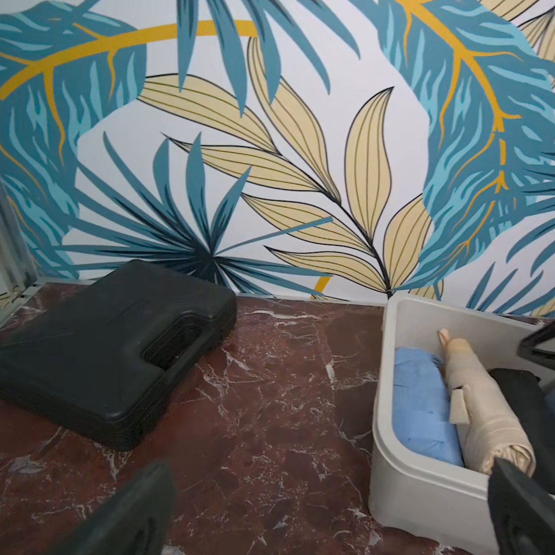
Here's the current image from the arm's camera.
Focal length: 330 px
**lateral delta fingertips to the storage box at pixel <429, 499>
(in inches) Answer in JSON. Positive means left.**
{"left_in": -3.3}

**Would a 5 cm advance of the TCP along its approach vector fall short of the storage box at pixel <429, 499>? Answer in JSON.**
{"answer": true}

